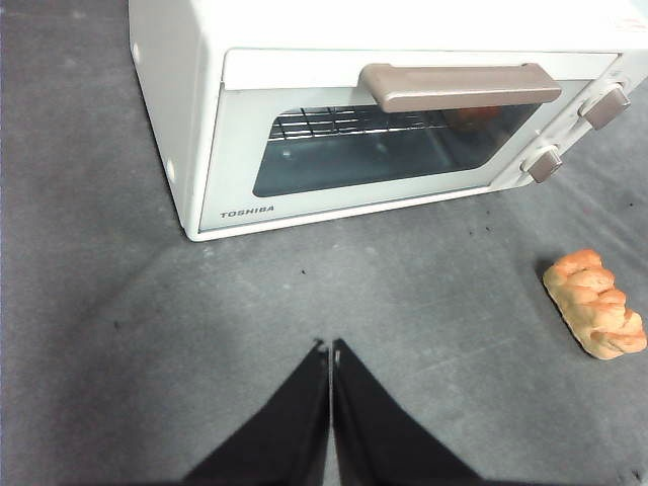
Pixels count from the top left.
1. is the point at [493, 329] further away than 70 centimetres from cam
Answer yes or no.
no
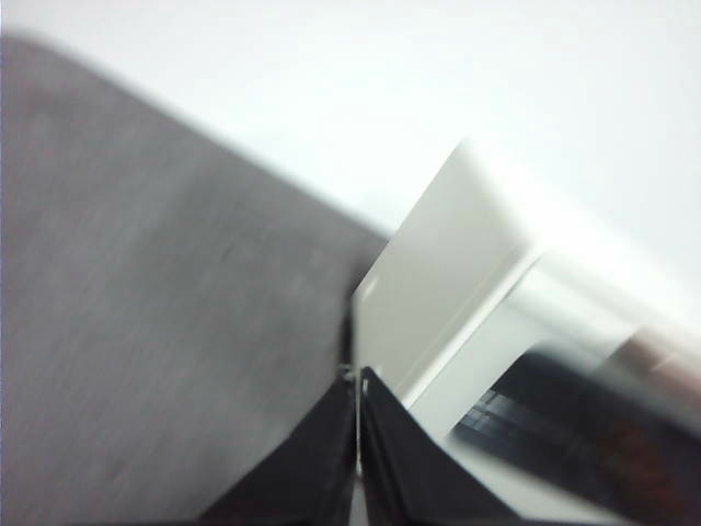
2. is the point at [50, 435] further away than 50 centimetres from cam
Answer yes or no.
no
